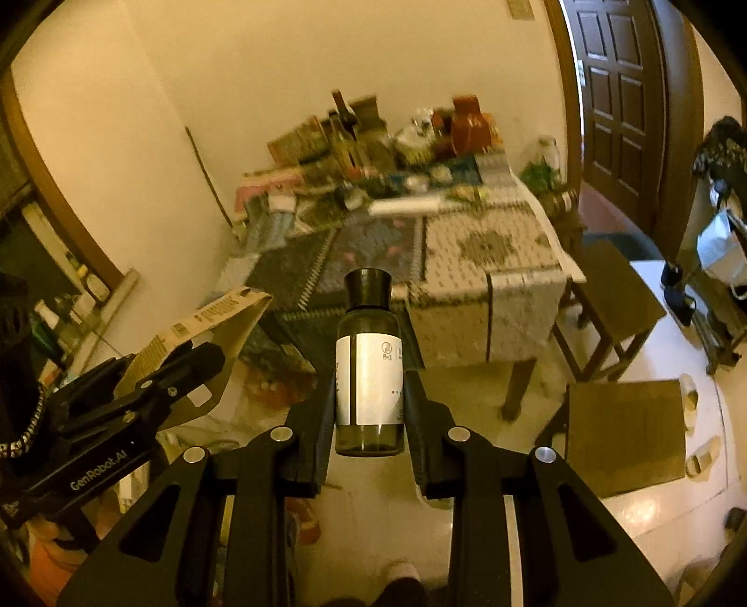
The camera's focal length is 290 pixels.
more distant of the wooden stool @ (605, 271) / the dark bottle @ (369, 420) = wooden stool
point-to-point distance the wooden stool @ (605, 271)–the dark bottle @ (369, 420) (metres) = 0.85
